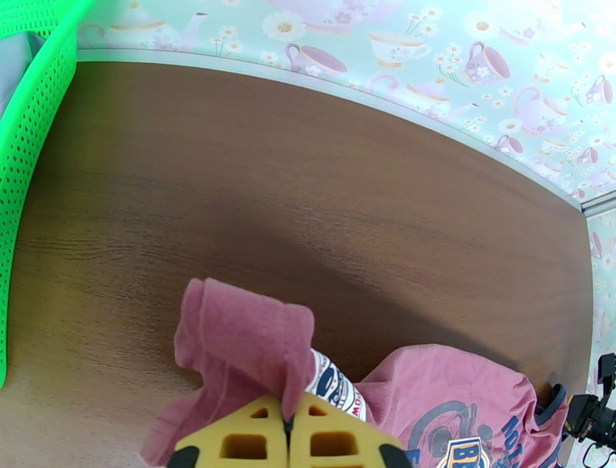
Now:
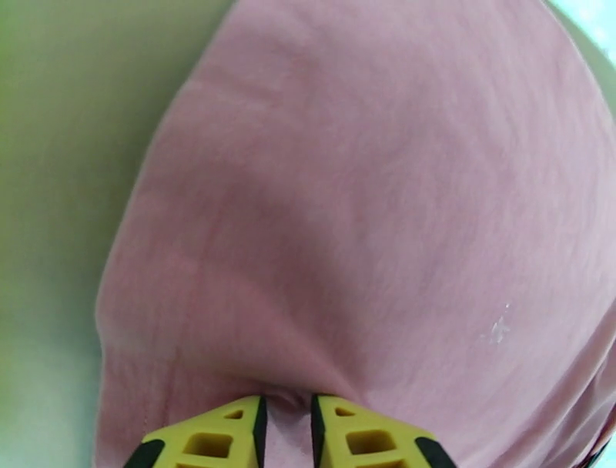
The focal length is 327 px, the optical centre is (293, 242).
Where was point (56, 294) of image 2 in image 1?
[220, 241]
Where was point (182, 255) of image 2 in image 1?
[280, 230]
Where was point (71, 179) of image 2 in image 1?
[237, 199]
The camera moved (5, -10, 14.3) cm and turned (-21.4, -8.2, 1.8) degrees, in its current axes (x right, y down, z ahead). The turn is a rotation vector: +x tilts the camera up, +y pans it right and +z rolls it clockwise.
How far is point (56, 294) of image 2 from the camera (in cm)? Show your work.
Same point in image 1: (220, 241)
Lens distortion: too large to triangulate
Depth by eye ~ 7.6 cm
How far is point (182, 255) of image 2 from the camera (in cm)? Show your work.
Same point in image 1: (280, 230)
Lens distortion: small
With the camera's turn undone = (280, 230) rotated by (21.4, 8.2, -1.8) degrees = (326, 99)
Parallax in y = 99 - 255 = -156 px
Pixels from centre = 99 - 242 = -143 px
Depth = (focal length * move down - pixels from centre * move ahead) / parallax = (327 * (-10) - (-143) * 14.3) / (-156) = (-3270 - (-2044.9)) / (-156) = -1225.1 / (-156) = 7.9 cm
